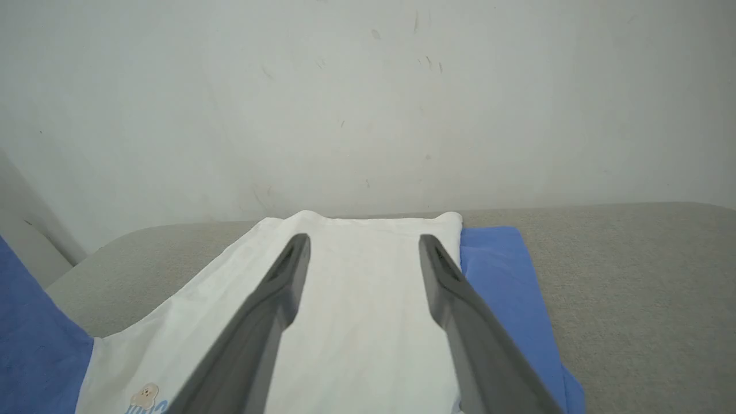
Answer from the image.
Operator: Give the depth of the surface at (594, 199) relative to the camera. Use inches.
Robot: 20.5 in
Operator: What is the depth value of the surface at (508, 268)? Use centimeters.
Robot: 28.7 cm
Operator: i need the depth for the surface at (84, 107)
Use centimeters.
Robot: 60.2 cm
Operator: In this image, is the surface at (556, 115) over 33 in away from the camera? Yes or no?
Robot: no
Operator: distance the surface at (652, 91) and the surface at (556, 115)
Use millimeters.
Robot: 139 mm
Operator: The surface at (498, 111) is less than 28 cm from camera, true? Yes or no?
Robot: no
